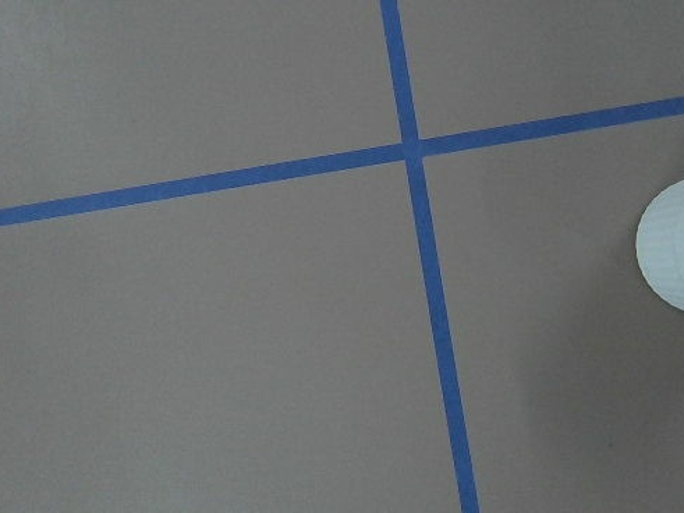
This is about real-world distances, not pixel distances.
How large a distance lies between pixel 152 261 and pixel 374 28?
0.611 ft

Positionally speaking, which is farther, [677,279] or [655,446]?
[655,446]

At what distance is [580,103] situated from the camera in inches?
14.34

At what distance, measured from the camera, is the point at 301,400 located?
0.375 m

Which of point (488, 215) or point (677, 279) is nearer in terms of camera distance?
point (677, 279)

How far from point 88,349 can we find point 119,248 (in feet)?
0.200

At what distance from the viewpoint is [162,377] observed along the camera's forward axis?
38.0 cm

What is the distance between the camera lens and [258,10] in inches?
14.80

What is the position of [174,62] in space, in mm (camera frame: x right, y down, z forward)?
(-98, -114, 379)

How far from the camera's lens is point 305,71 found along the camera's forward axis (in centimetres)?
37.4

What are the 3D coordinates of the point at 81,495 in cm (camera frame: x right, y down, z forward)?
(-15.1, 13.8, 38.3)

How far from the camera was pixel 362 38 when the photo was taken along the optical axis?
1.220 ft

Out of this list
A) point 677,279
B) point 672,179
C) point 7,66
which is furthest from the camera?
point 7,66

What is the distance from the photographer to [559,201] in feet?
1.198

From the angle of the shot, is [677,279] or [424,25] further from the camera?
[424,25]

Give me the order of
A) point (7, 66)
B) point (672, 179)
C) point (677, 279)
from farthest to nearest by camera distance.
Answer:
1. point (7, 66)
2. point (672, 179)
3. point (677, 279)

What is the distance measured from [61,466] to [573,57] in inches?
14.85

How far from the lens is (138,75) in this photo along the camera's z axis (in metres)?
0.380

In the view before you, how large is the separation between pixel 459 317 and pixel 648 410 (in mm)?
118

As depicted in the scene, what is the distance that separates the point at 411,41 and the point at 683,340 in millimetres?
230

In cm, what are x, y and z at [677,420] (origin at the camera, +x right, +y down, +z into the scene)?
(18.8, 9.2, 36.1)

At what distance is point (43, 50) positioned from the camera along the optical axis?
38.4cm

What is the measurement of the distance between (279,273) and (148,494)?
0.484 ft
